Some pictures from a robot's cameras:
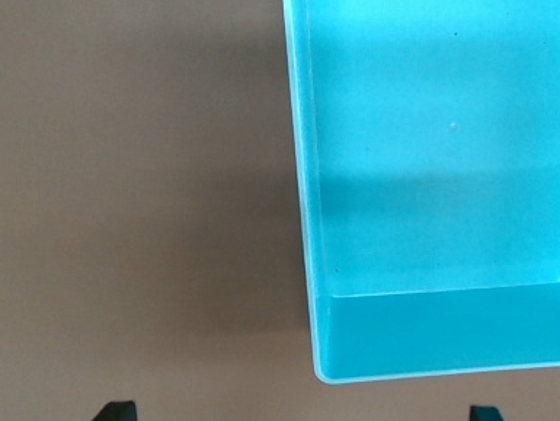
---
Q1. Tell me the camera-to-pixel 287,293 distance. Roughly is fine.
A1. Approx. 50cm

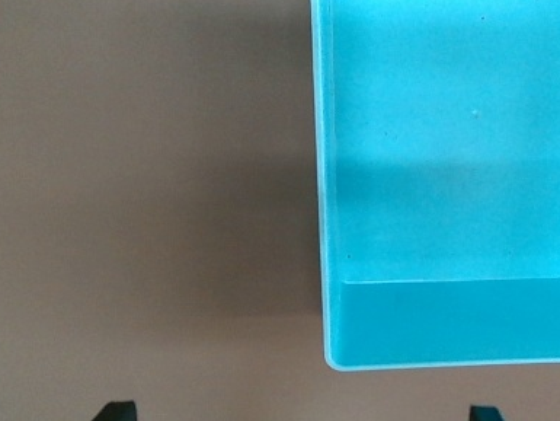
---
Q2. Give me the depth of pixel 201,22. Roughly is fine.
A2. Approx. 41cm

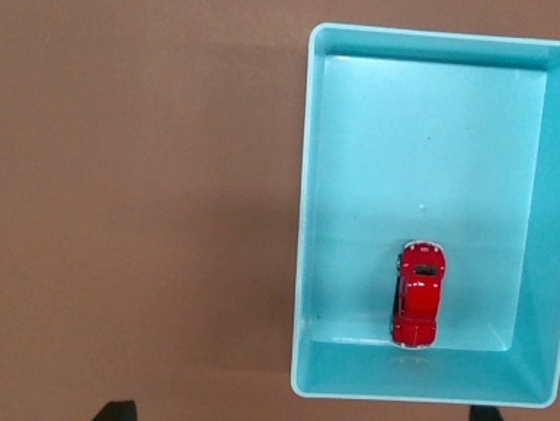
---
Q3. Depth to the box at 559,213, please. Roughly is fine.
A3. Approx. 49cm

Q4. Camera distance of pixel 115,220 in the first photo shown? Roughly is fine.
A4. Approx. 48cm

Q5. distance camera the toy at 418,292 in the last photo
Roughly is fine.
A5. Approx. 52cm

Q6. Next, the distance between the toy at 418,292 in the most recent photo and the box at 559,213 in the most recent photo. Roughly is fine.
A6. Approx. 15cm

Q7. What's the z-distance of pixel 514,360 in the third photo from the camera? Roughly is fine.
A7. Approx. 55cm

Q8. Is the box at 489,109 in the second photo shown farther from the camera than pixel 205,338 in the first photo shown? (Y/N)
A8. N

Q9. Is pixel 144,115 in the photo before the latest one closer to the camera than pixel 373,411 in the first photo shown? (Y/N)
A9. Y

